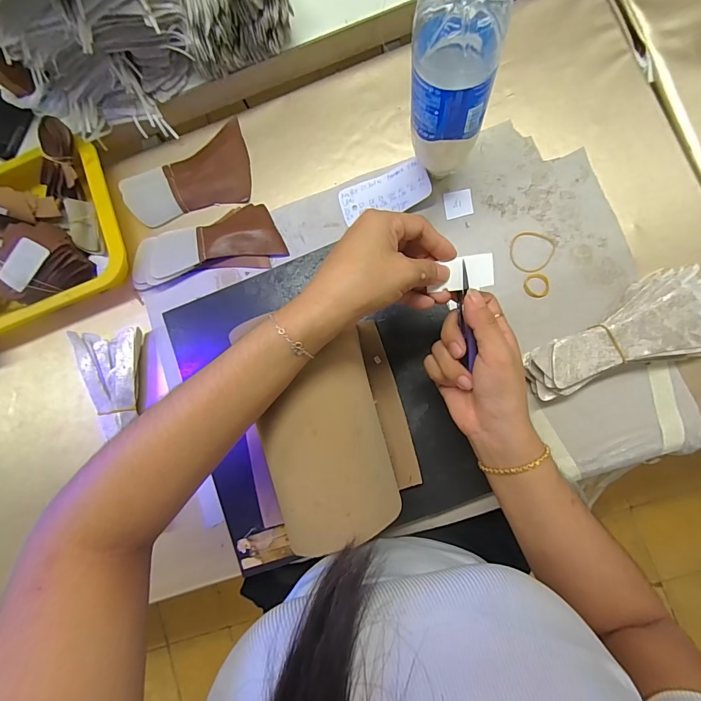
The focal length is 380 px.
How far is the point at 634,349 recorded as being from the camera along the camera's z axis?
36.5 cm

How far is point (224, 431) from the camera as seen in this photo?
253 millimetres

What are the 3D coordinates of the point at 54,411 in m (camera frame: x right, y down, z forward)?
(-0.366, 0.075, 0.475)

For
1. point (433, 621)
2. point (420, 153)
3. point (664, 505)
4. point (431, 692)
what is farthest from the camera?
point (664, 505)

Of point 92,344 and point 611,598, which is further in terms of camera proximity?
point 92,344

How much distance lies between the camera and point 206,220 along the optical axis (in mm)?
464

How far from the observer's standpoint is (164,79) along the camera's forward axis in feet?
1.48

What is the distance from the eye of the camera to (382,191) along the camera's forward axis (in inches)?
17.51

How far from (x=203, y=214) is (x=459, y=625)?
0.47m

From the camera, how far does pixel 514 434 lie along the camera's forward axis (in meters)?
0.30

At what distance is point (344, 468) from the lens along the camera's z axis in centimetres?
28.3

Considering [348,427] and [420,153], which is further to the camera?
[420,153]

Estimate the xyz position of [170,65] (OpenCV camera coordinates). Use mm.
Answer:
(-208, -330, 445)

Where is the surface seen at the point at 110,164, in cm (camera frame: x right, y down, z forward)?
(-29.9, -23.2, 48.1)

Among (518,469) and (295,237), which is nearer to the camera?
(518,469)

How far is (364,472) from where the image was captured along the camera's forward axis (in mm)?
291

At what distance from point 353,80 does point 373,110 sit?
4.7 cm

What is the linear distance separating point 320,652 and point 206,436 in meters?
0.14

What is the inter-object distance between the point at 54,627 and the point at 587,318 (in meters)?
0.49

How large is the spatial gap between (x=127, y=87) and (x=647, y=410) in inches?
26.19

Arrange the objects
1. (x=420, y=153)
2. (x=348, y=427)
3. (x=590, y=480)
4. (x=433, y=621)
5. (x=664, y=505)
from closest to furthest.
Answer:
(x=433, y=621) → (x=348, y=427) → (x=420, y=153) → (x=590, y=480) → (x=664, y=505)

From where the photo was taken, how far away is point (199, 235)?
18.02 inches

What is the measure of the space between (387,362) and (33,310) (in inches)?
16.08
